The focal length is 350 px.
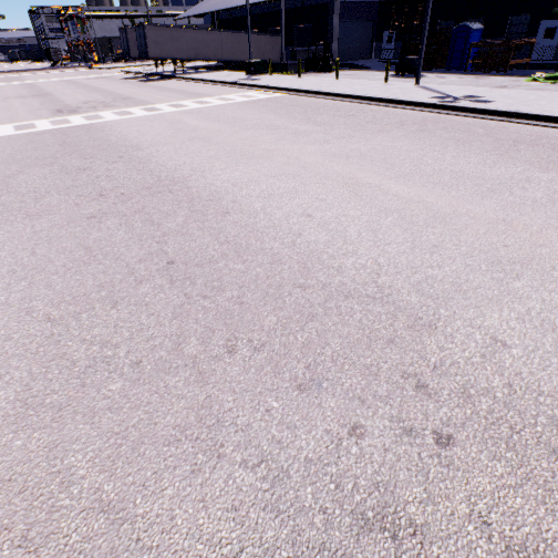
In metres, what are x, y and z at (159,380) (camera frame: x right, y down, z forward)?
(-1.13, 0.95, 3.39)

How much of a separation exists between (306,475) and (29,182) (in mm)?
9391

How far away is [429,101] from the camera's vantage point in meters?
14.1

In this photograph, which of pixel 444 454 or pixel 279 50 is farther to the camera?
pixel 279 50

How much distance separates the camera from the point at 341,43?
3379 centimetres

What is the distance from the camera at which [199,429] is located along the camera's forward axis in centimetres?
297

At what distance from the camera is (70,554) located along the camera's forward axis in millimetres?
2305

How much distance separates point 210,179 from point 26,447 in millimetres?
6362

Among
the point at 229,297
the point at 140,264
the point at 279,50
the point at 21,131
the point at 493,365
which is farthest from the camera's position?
the point at 279,50

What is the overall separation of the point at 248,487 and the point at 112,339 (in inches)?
86.4

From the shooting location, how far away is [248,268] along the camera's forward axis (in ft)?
16.2

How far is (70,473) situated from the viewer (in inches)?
107

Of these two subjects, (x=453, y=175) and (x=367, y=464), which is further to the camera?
(x=453, y=175)

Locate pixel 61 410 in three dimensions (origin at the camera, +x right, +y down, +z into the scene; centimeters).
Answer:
(-192, 115, 315)

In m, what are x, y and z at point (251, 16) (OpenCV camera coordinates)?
(-3.29, -31.79, 40.78)

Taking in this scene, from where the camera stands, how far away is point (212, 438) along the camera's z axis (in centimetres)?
290

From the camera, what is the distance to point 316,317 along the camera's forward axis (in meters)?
4.05

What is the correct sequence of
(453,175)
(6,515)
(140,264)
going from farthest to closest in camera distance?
(453,175) → (140,264) → (6,515)

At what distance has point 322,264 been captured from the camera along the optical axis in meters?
4.95

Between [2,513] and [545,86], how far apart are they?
2369 centimetres

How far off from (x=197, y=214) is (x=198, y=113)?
450 inches

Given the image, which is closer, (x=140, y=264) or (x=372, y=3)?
(x=140, y=264)

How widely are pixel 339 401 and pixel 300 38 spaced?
42.6 meters
